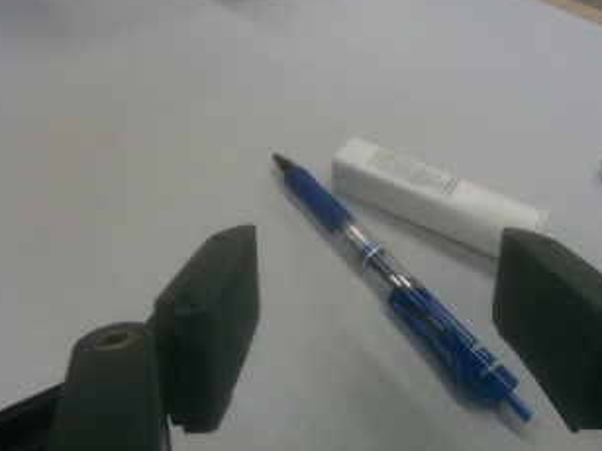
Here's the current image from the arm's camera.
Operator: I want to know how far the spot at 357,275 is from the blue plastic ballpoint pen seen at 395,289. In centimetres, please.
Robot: 1.9 cm.
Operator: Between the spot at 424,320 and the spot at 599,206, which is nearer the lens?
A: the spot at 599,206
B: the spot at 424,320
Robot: B: the spot at 424,320
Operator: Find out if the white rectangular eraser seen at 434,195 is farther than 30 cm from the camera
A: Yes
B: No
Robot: B: No
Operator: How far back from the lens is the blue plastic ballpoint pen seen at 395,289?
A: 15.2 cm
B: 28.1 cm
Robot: A: 15.2 cm
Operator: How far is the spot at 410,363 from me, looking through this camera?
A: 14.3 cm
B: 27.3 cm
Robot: A: 14.3 cm
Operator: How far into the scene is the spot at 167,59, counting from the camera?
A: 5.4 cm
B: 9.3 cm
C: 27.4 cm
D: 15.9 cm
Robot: C: 27.4 cm
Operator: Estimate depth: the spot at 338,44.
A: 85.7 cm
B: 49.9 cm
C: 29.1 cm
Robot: C: 29.1 cm
